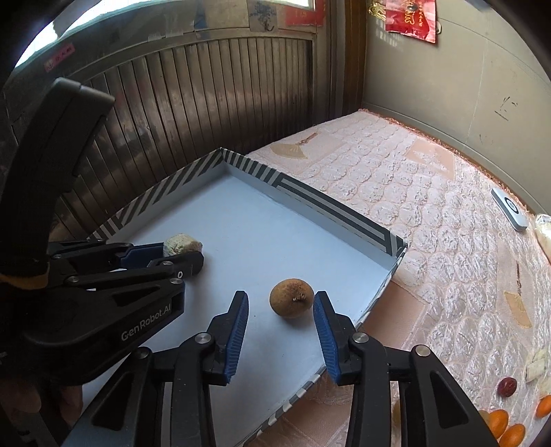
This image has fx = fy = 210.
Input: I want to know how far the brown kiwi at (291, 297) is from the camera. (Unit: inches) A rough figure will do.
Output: 5 inches
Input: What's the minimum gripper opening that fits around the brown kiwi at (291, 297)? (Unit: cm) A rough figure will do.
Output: 3 centimeters
